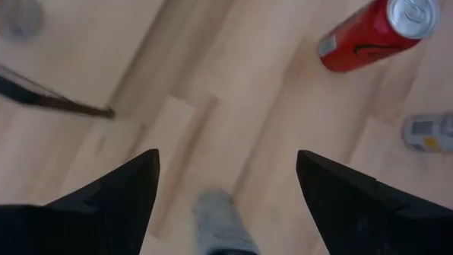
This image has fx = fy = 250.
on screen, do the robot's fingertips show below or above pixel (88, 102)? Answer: The robot's fingertips appear below pixel (88, 102) in the image.
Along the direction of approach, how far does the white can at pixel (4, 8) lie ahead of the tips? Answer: Something like 15.4 cm.
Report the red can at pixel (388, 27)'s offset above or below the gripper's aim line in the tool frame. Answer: About 6.0 cm up.
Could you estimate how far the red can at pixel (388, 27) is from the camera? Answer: Looks like 24.2 cm.
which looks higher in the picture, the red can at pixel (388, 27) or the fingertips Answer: In the picture, the red can at pixel (388, 27) appears higher than the fingertips.
